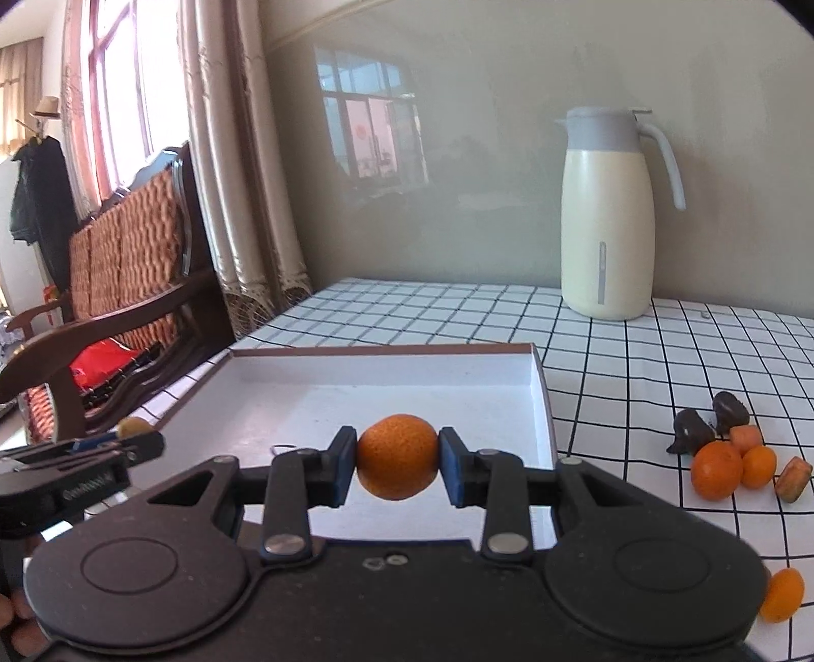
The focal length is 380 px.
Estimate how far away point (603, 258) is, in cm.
40.1
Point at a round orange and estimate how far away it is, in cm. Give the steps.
Pixel: (397, 451)
Opposite edges: (397, 414), (397, 499)
Size in the image = 499 - 414 = 85 px
True size ≈ 3.0 cm
Depth = focal length · true size / size in the image = 380 · 3.0 / 85 = 13.4 cm
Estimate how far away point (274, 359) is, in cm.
39.7
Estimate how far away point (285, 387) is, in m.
0.403
